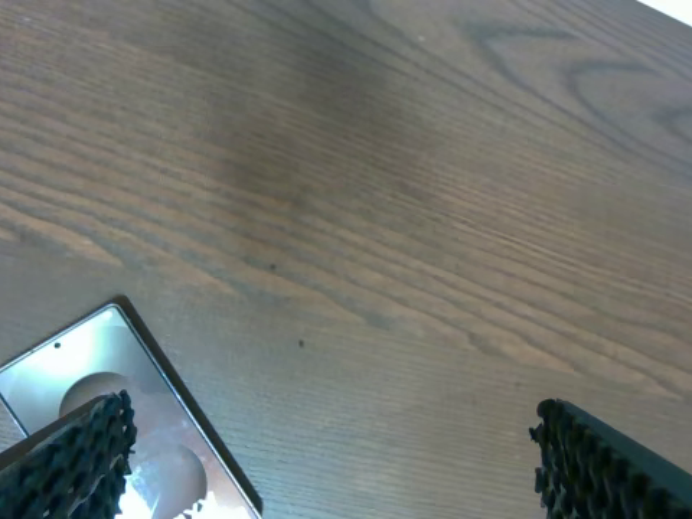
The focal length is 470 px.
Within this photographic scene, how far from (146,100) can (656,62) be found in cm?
45.1

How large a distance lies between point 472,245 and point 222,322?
19.1 cm

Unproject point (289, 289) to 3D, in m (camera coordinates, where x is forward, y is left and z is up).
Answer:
(0.315, 0.038, -0.020)

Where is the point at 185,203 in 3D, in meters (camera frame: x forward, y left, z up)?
(0.304, 0.104, 0.036)

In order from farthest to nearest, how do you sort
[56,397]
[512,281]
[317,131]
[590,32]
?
[590,32], [512,281], [317,131], [56,397]

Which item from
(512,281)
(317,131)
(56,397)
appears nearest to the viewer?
(56,397)

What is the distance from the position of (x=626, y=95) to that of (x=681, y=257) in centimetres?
15.4

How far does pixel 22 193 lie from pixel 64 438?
26.1cm

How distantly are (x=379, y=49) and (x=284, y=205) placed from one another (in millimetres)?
145

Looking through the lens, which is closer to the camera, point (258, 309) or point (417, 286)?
point (258, 309)

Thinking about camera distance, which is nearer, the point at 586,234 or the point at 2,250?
the point at 2,250

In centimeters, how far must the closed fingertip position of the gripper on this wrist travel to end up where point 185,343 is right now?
22.3

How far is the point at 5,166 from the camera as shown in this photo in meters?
0.277

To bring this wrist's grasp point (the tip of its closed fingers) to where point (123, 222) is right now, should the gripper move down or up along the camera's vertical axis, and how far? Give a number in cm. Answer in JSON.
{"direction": "up", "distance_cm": 5.7}

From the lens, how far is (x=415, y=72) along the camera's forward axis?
1.191 feet

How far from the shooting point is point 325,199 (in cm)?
33.0

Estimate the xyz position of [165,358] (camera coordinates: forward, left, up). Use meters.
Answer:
(0.289, 0.112, -0.061)

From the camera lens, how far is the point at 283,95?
331 millimetres

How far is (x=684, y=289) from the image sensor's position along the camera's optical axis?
0.412 m

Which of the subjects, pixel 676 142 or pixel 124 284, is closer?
pixel 124 284

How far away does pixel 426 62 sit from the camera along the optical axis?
0.367 metres

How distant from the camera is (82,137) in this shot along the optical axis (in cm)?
29.1

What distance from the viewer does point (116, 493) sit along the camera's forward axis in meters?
0.087

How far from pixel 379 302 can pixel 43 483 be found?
27.3cm

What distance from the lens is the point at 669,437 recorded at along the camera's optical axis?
388 millimetres

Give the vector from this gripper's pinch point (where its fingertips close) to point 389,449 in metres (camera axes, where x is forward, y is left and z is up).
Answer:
(0.226, -0.031, -0.096)

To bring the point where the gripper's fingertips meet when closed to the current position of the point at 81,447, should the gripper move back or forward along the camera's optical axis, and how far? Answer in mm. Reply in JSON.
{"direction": "back", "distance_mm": 19}
